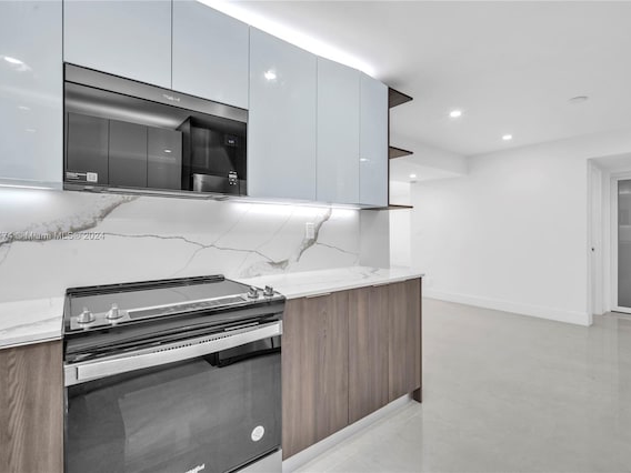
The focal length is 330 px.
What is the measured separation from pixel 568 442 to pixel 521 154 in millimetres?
4182

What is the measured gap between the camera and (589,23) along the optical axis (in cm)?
202

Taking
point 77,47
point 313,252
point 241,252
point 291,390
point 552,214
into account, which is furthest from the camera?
point 552,214

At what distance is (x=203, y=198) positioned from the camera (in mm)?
2021

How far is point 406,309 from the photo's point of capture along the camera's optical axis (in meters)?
2.41

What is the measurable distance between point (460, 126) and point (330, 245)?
8.01 feet

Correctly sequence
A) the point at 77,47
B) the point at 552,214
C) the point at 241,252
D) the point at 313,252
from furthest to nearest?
the point at 552,214
the point at 313,252
the point at 241,252
the point at 77,47

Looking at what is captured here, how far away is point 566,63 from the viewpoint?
2492 millimetres

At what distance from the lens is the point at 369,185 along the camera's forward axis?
2.55 m

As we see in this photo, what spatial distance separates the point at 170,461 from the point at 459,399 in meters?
2.08

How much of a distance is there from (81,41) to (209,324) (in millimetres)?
1340

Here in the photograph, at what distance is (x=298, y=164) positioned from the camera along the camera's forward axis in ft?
6.99

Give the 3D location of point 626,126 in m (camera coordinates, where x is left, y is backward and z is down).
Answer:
(-3.74, -3.96, -1.33)

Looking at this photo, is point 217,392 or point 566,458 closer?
point 217,392

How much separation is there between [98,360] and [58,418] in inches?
8.6

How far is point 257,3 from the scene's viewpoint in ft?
6.14

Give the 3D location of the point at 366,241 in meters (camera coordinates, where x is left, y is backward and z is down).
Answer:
(-0.46, -3.02, 0.05)

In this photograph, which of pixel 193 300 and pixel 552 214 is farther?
pixel 552 214

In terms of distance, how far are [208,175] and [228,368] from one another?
3.18ft

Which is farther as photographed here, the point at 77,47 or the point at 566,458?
the point at 566,458

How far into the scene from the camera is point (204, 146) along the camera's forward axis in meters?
1.76

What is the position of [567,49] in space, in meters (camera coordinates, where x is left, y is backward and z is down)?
(-1.76, -2.30, -1.30)

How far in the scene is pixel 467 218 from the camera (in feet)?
18.6
